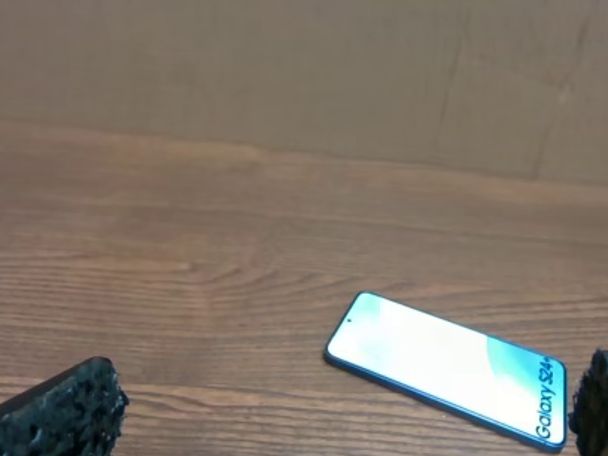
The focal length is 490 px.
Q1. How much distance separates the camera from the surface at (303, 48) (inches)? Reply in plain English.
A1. The surface at (303, 48) sits 22.1in from the camera.

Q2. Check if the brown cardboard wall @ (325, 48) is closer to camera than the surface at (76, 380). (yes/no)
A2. No

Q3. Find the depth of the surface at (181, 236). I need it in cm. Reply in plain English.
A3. Seen from the camera, the surface at (181, 236) lies at a depth of 44.4cm.

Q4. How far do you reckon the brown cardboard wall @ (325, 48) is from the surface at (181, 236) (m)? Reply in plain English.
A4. The Euclidean distance from the brown cardboard wall @ (325, 48) to the surface at (181, 236) measures 0.280m.

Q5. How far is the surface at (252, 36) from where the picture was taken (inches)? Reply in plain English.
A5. The surface at (252, 36) appears at a camera distance of 22.0in.

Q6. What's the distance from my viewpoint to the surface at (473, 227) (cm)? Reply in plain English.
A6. Measured from the camera, the surface at (473, 227) is 50.0cm away.

